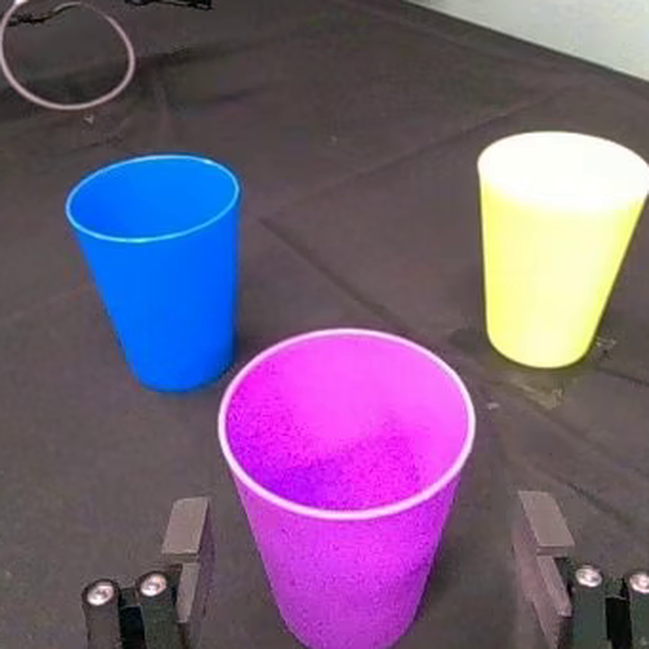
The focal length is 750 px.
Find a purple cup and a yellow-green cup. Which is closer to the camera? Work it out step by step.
Purple cup: at (343, 423), depth ≈ 22.1 cm
Yellow-green cup: at (556, 299), depth ≈ 28.6 cm
Comparison: 22.1 < 28.6
Answer: purple cup
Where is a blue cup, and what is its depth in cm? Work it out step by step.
Pixel: (153, 221)
Endpoints: (146, 384), (155, 154)
Span in pixels = √((155 − 146)² + (384 − 154)²) = 230 px
Actual span ≈ 9.4 cm
Depth = focal length × actual span / span in pixels = 750 × 9.4 / 230 = 30.7 cm
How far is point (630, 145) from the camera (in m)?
0.475
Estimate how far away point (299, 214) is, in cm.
42.1
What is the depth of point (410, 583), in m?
0.194
